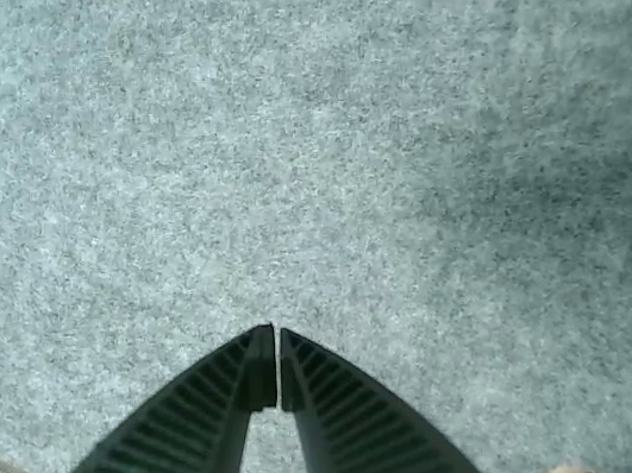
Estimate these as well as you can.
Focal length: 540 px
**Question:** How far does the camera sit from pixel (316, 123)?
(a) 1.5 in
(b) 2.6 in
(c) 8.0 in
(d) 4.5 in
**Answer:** (c) 8.0 in

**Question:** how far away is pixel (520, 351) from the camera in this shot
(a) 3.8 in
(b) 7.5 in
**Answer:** (b) 7.5 in

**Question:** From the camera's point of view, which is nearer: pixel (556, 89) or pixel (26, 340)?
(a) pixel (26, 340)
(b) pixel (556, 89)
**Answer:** (b) pixel (556, 89)

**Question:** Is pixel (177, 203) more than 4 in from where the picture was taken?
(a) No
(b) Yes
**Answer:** (b) Yes

